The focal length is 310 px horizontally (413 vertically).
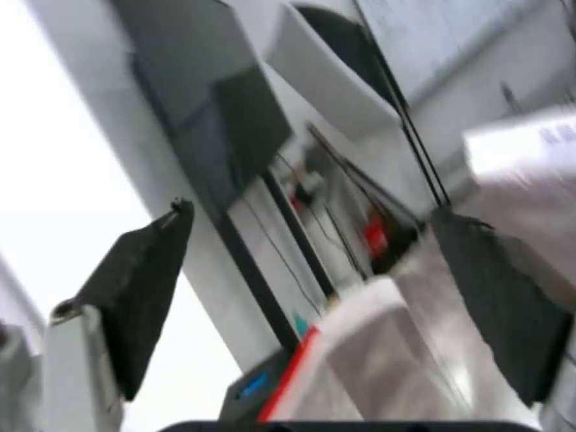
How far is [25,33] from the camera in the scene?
2.622 ft

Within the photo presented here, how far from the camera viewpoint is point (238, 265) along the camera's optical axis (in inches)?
37.83

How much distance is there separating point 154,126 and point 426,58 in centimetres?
216.0

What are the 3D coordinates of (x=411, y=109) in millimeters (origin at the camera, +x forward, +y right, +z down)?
(2584, 1012, -654)

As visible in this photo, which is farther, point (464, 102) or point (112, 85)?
point (464, 102)

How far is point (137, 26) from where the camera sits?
2.610ft

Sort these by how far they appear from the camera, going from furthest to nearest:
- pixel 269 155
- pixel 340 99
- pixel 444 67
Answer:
pixel 444 67
pixel 340 99
pixel 269 155

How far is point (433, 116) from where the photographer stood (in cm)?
266.8

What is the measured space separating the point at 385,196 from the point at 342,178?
40.0 centimetres

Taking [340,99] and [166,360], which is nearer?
[166,360]

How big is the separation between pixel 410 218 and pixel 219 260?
225.5cm

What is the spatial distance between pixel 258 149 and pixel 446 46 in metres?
1.91

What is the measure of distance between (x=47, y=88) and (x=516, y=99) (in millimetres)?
3034

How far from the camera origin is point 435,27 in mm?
2346

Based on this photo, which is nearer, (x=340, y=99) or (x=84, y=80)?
(x=84, y=80)

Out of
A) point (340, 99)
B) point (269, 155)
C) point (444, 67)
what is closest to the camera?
point (269, 155)

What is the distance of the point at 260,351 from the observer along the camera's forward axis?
102.0 centimetres

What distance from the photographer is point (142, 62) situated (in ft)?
2.51

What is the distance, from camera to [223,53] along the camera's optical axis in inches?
47.98

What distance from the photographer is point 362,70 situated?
1.58 m

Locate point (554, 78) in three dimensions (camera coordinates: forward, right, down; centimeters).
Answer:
(244.0, 207.0, -80.3)

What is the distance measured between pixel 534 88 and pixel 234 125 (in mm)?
2600

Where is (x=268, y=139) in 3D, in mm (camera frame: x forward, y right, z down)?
(1300, -82, -236)
